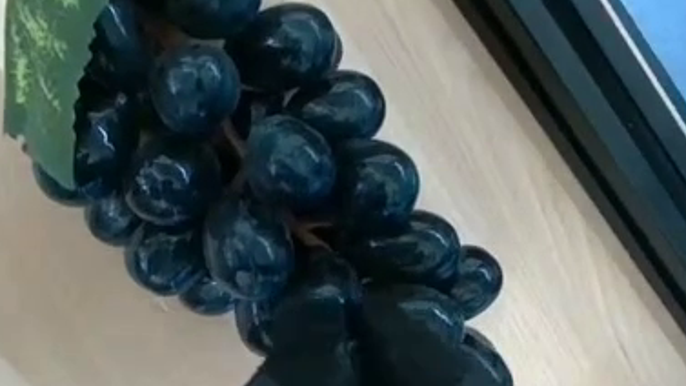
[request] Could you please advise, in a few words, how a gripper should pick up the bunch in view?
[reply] Grip gently, without squeezing hard.
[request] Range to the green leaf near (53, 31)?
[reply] about 9.8 cm
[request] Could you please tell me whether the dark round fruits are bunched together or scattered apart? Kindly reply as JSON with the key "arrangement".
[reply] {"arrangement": "bunched together"}
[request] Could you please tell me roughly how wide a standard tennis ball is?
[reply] A standard tennis ball is about 6.7 centimetres in diameter.
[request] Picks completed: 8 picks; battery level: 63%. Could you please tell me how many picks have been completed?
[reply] 8 picks
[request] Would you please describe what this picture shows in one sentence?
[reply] A bunch of shiny, dark grapes with a green leaf lies on a pale wood-grain surface, with a black-edged object in the upper right corner.
